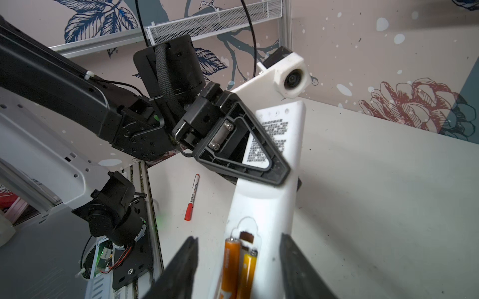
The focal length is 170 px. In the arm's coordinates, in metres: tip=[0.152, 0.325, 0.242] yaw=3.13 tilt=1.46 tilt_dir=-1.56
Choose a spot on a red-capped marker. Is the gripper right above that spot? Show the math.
Red-capped marker: pixel (188, 214)
Going straight down, the gripper lands at: (243, 261)
Error right in the picture ≈ -0.161 m
Error up in the picture ≈ 0.201 m
Picture right, in the arm's axes = (cos(yaw), sin(yaw)) = (cos(3.13), sin(3.13)) = (-1.000, 0.012)
Picture up, in the arm's axes = (-sin(yaw), cos(yaw)) = (-0.012, -1.000)
Move = error right × picture right + error up × picture up = -0.161 × (-1.000, 0.012) + 0.201 × (-0.012, -1.000) = (0.159, -0.203) m
Target = tip + move = (0.152, 0.325) + (0.159, -0.203) = (0.311, 0.122) m
Distance to move = √(0.159² + (-0.203)²) = 0.258 m
Lined up (within 0.02 m)? 0.258 ≥ 0.02, so no
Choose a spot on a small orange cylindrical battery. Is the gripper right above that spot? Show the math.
Small orange cylindrical battery: pixel (232, 243)
Going straight down, the gripper lands at: (243, 261)
Error right in the picture ≈ -0.006 m
Error up in the picture ≈ 0.009 m
Picture right, in the arm's axes = (cos(yaw), sin(yaw)) = (cos(3.13), sin(3.13)) = (-1.000, 0.012)
Picture up, in the arm's axes = (-sin(yaw), cos(yaw)) = (-0.012, -1.000)
Move = error right × picture right + error up × picture up = -0.006 × (-1.000, 0.012) + 0.009 × (-0.012, -1.000) = (0.006, -0.009) m
Target = tip + move = (0.152, 0.325) + (0.006, -0.009) = (0.158, 0.316) m
Distance to move = √(0.006² + (-0.009)²) = 0.011 m
Lined up (within 0.02 m)? 0.011 < 0.02, so yes
